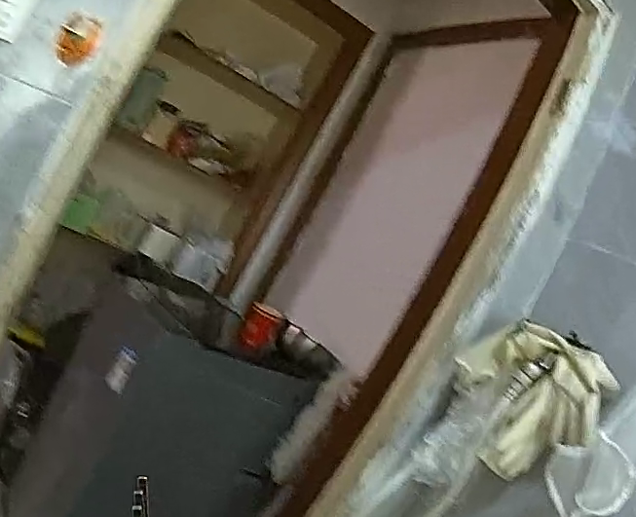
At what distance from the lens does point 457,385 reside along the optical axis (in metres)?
1.045

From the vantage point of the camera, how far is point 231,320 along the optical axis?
1.669 m

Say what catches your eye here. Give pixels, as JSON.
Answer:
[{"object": "metal fork", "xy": [141, 514]}]

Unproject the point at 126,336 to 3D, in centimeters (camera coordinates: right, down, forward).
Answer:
(-44.9, 17.9, 134.8)

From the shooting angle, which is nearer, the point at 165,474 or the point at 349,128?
the point at 165,474

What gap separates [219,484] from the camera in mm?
1372

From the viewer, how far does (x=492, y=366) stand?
1.009 m

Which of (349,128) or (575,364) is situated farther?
(349,128)

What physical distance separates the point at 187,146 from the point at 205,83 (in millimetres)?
269

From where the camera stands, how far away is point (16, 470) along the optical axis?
5.237 ft

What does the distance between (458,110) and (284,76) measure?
0.770 meters

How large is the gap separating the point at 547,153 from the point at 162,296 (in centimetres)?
109.9

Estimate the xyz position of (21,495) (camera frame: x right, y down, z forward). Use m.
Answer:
(-0.853, 0.673, 1.485)

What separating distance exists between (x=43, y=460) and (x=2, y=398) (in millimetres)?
259

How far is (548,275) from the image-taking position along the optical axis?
114.4cm

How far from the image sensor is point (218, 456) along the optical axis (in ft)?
4.437

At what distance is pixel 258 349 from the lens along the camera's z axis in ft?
4.822

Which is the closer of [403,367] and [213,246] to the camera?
[403,367]
